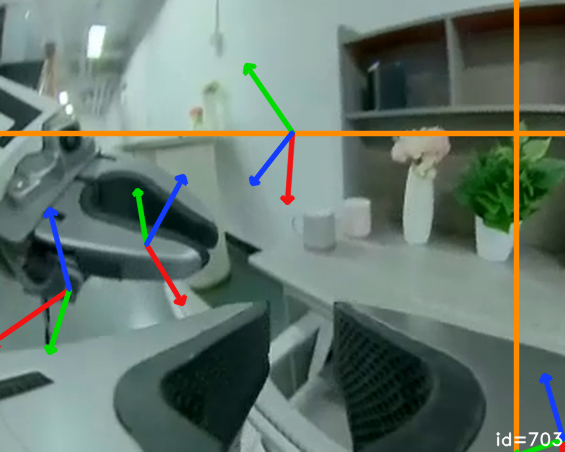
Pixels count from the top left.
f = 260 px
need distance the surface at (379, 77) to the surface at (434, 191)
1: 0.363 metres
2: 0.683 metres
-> 1: 0.363 metres
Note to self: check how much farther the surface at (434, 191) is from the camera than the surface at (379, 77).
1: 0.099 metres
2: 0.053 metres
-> 1: 0.099 metres
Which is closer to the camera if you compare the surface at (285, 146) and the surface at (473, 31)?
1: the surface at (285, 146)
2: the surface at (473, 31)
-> 2: the surface at (473, 31)
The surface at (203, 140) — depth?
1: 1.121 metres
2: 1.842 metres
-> 1: 1.121 metres
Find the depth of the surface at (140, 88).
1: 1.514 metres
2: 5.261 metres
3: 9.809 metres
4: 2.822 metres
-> 4: 2.822 metres
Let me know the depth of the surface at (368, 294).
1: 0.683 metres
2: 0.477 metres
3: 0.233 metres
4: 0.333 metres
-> 2: 0.477 metres
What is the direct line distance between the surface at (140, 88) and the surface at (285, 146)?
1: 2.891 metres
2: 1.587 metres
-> 1: 2.891 metres
